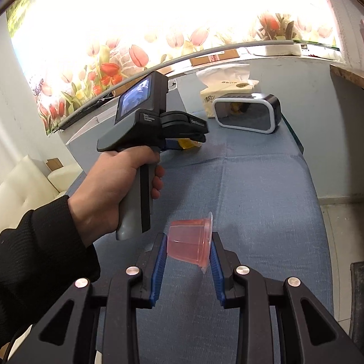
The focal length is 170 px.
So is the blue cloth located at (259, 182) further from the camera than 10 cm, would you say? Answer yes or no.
yes

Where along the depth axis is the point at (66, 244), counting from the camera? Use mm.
It's 133 mm away.

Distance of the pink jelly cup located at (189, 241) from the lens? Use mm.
It's 116 mm away.

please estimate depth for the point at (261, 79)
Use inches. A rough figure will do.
Maybe 18 in.

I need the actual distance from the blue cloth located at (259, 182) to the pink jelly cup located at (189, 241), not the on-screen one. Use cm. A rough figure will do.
Just about 14 cm.

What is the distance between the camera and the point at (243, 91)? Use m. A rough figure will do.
Estimated at 0.32 m.

